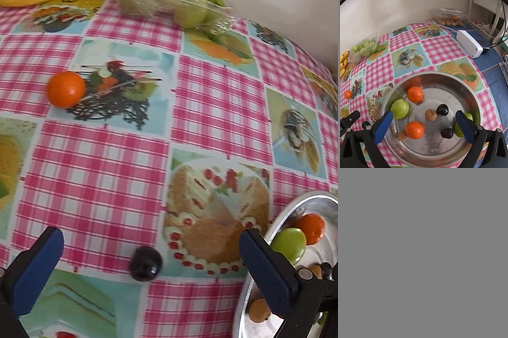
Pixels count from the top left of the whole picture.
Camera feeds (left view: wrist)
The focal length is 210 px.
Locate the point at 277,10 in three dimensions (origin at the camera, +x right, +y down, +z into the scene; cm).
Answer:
(23.0, -31.6, 29.6)

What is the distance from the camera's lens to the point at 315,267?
0.182 meters

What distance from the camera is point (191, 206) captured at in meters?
0.184

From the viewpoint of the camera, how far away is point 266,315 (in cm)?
14.8

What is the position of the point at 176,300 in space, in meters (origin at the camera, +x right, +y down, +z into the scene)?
(0.009, 0.113, 0.156)

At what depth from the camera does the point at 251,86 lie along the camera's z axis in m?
0.251

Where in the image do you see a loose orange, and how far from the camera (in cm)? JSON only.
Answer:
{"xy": [66, 88], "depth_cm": 15.7}

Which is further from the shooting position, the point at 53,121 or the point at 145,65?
the point at 145,65

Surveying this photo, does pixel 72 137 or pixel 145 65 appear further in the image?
pixel 145 65

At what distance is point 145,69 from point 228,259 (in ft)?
0.701

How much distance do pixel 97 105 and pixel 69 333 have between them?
214mm

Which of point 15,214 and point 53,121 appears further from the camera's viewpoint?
point 53,121

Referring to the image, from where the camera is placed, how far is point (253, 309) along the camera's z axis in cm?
15.6

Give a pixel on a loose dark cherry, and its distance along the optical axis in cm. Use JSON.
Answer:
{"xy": [146, 263], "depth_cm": 13.9}

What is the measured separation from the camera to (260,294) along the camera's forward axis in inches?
6.86

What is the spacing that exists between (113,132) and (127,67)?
84 mm

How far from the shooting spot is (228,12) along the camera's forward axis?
0.221 metres

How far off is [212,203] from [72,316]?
0.525 ft

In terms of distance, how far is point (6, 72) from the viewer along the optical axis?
0.173m
